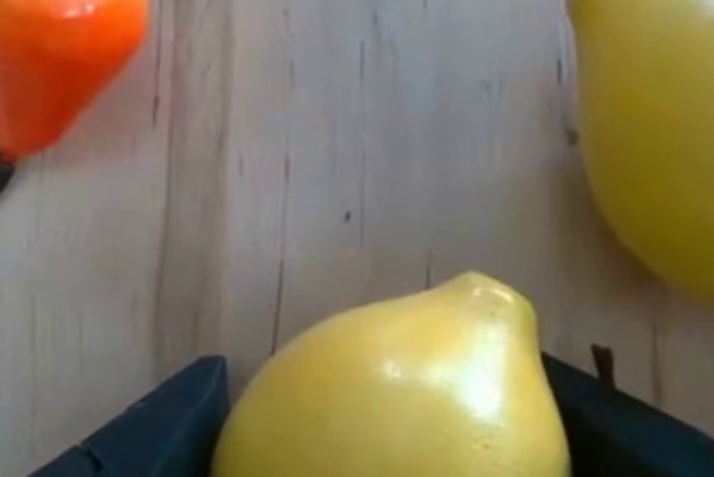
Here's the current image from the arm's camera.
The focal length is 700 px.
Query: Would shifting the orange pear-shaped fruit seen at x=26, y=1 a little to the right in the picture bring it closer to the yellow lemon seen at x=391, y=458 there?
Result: yes
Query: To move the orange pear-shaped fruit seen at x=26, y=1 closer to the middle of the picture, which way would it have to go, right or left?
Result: right
